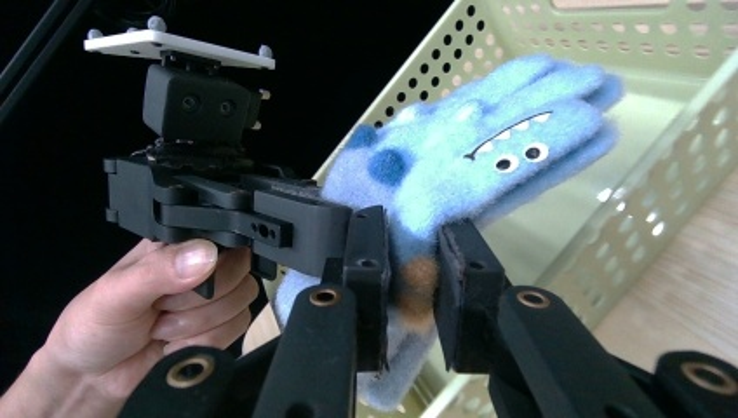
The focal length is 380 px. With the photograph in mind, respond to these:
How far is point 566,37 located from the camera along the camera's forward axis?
27.8 centimetres

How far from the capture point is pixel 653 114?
0.233 m

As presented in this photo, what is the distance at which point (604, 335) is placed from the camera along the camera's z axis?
0.194m

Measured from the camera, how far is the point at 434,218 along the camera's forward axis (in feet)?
0.287

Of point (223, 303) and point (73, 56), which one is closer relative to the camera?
point (223, 303)

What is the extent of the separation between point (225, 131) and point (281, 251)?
0.328 ft

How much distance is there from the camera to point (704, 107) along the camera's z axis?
139 mm

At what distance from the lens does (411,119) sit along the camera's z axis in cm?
13.5

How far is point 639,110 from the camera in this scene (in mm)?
240

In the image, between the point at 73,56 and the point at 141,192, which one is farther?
the point at 73,56

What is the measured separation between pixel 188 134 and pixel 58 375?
5.35 inches

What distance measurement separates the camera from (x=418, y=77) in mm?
306

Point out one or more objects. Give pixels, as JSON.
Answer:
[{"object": "basket", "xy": [664, 115]}]

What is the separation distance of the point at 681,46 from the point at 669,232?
11.4 cm

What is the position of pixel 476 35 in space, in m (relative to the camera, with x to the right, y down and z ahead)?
(0.089, -0.144, 0.313)

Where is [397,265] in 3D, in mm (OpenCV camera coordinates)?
(7, 13, 88)

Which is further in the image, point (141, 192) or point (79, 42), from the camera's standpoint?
point (79, 42)

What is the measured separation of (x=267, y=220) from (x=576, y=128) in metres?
0.095
